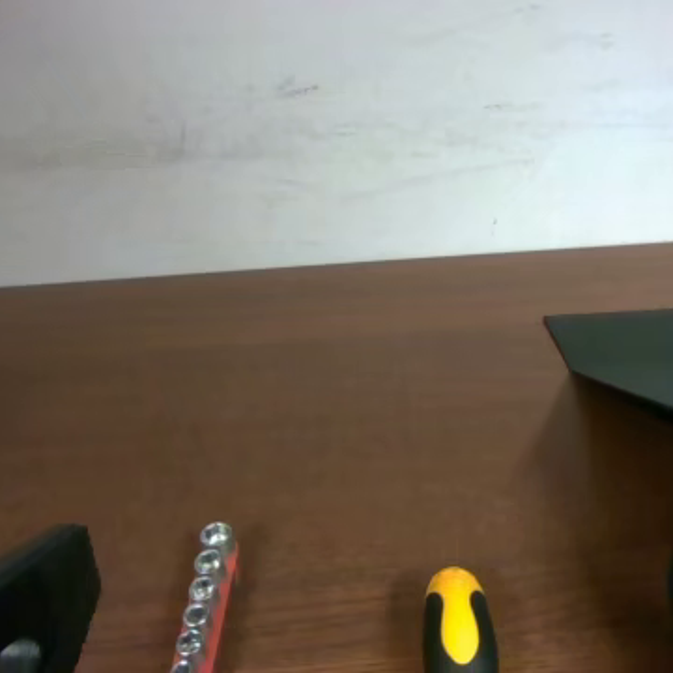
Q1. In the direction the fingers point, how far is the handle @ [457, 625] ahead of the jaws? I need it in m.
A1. 0.091

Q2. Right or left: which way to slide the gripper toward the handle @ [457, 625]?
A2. right

